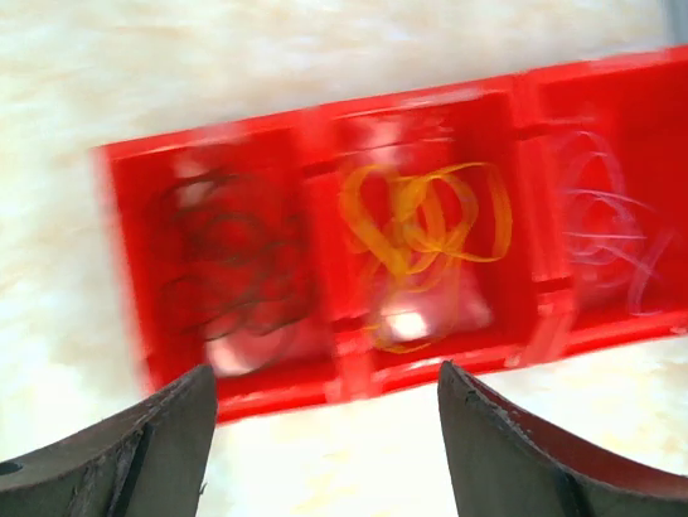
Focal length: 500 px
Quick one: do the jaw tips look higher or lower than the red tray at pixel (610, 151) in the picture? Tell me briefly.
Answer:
In the picture, the jaw tips appear lower than the red tray at pixel (610, 151).
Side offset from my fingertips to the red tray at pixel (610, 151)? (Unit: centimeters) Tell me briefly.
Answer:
About 20.0 centimeters to the right.
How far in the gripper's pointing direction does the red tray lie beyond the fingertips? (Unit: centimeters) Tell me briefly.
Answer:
Approx. 23.2 centimeters.
